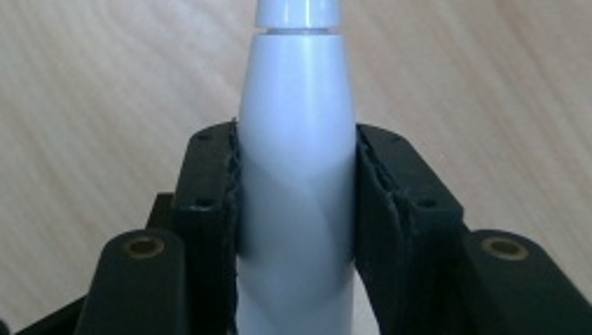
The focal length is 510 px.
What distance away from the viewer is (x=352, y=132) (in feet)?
0.305

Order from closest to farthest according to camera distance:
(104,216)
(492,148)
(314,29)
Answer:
(314,29), (104,216), (492,148)

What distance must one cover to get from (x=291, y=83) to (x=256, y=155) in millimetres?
14

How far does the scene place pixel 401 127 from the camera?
0.640 ft

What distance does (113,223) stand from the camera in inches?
7.03

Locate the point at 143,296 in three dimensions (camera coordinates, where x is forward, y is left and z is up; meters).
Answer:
(0.061, 0.018, -0.015)

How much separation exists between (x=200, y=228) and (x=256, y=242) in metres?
0.020

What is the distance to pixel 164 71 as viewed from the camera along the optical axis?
185 mm

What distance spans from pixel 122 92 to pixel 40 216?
2.09 inches

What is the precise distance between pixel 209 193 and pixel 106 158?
4.64 inches

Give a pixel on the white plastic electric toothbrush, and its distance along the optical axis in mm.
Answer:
[296,144], 86 mm

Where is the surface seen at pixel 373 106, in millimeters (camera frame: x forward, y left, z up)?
(194, -29, 23)

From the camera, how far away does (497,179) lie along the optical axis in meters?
0.198

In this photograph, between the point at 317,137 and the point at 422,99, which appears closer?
the point at 317,137

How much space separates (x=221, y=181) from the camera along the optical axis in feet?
0.260

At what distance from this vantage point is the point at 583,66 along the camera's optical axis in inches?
8.14

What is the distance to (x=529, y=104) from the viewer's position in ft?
0.665

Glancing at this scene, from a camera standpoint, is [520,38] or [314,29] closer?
[314,29]
